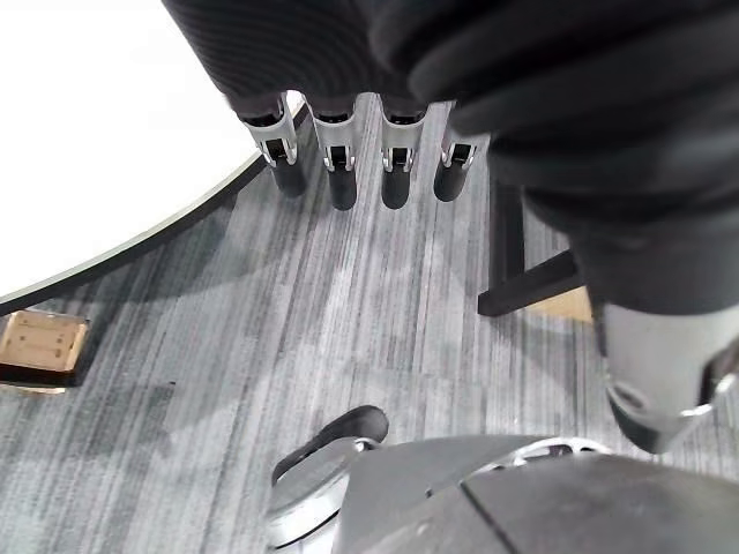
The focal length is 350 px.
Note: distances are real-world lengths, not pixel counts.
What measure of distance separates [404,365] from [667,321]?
52.6 cm

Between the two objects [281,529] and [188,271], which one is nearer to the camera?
[281,529]

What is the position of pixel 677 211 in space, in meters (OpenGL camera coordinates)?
(0.054, 0.014, -0.063)

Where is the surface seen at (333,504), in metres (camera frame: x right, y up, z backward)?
(-0.033, -0.152, -0.245)

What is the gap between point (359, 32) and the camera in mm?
65

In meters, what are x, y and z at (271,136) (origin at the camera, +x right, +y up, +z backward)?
(-0.041, 0.057, -0.131)

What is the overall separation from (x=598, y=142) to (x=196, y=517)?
2.008ft

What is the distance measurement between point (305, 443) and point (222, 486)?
12.9 centimetres

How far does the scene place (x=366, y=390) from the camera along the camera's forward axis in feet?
1.862

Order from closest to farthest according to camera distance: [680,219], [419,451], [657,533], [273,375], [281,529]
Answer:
[680,219] < [657,533] < [419,451] < [281,529] < [273,375]

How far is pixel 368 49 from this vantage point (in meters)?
0.067

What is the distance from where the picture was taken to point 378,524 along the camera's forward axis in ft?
0.506

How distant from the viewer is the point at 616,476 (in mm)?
109

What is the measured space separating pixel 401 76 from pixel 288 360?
0.535m

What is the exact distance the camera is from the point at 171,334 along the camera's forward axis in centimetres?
53.9

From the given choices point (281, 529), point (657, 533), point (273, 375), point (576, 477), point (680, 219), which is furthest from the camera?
point (273, 375)

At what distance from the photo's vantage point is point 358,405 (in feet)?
1.831

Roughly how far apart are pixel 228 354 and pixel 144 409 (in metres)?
0.131

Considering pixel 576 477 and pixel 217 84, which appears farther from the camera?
pixel 576 477

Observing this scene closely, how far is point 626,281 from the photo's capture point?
7.9cm

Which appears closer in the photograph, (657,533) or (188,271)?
(657,533)

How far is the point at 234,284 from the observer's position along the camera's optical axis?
1.901 feet

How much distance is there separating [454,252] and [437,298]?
103mm
